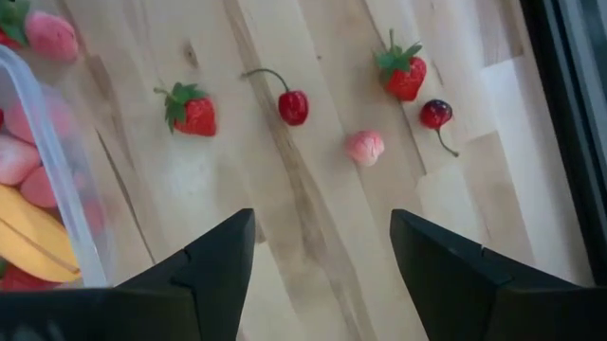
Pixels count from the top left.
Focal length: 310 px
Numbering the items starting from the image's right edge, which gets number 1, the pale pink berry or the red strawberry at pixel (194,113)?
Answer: the pale pink berry
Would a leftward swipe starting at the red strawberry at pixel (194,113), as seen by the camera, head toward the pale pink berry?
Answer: no
